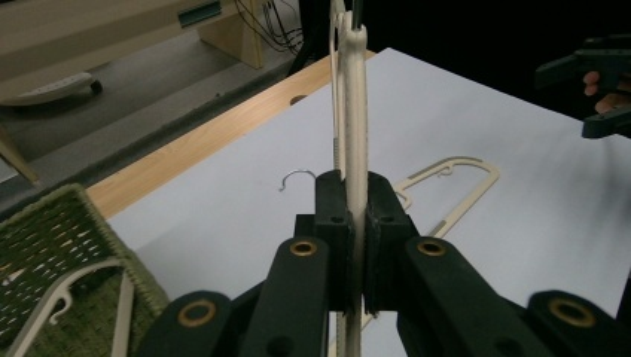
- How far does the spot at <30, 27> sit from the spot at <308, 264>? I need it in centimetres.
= 143.5
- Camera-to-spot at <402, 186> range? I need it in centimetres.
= 43.5
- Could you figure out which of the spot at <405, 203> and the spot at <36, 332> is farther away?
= spot at <405, 203>
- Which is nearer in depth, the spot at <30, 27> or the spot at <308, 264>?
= spot at <308, 264>
